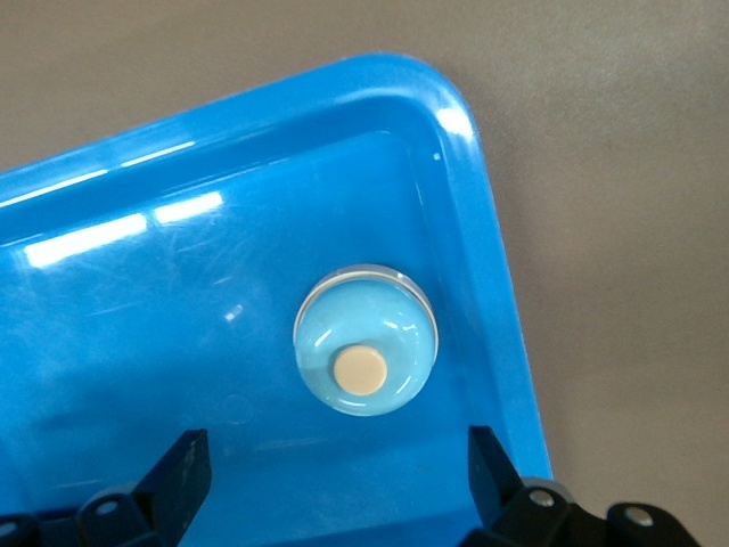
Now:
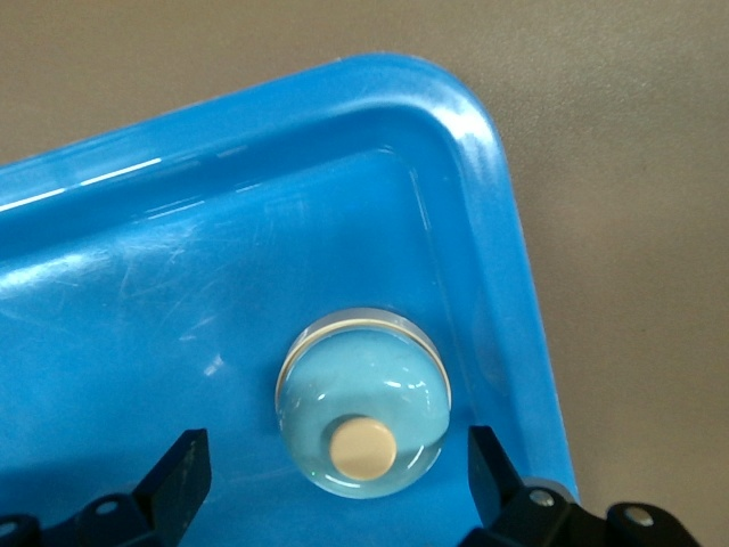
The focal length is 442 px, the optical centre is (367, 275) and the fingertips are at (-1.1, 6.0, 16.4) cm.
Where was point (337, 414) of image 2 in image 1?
[341, 343]
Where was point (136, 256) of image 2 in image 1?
[182, 219]
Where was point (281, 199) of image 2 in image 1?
[300, 173]
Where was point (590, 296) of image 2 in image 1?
[561, 258]
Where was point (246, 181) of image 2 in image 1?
[270, 158]
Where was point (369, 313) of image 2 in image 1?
[371, 268]
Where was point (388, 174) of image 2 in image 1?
[388, 152]
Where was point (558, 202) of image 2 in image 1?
[534, 176]
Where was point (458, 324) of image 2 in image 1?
[447, 284]
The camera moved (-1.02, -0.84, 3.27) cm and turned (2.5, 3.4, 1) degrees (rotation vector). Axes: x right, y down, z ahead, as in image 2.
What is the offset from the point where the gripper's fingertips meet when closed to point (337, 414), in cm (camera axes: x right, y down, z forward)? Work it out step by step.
In image 1: (341, 343)
Lens distortion: small
Without the rotation = (341, 343) rotated by (-2.5, -3.4, -1) degrees = (316, 364)
Parallax in y = 364 - 414 = -50 px
Pixels from centre = 364 - 275 = 89 px
Depth = (focal length × move down - pixels from centre × move ahead) / parallax = (442 × (-0.84) - 89 × 3.27) / (-50) = (-371.28 - 291.03) / (-50) = -662.31 / (-50) = 13.2 cm
Right of the camera = (x - centre x) × depth / focal length = (337 - 367) × 13.2 / 442 = -0.9 cm
Down from the camera = (y - centre y) × depth / focal length = (414 - 275) × 13.2 / 442 = 4.2 cm
Offset = (right, down, depth) - fingertips = (-0.9, 4.2, 13.2) - (-1.1, 6.0, 16.4) = (0.2, -1.8, -3.2) cm
If I closed now, would that point be between the fingertips? no
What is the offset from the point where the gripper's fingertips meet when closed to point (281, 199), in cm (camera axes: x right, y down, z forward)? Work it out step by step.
In image 1: (300, 173)
Lens distortion: small
Without the rotation = (300, 173) rotated by (-2.5, -3.4, -1) degrees = (272, 194)
Parallax in x = 272 - 281 = -9 px, too small to triangulate
Estimated depth ≈ 15.5 cm
Right of the camera = (x - centre x) × depth / focal length = (281 - 367) × 15.5 / 442 = -3.0 cm
Down from the camera = (y - centre y) × depth / focal length = (199 - 275) × 15.5 / 442 = -2.7 cm
Offset = (right, down, depth) - fingertips = (-3.0, -2.7, 15.5) - (-1.1, 6.0, 16.4) = (-1.9, -8.7, -0.9) cm
If I closed now, would that point be between the fingertips? no
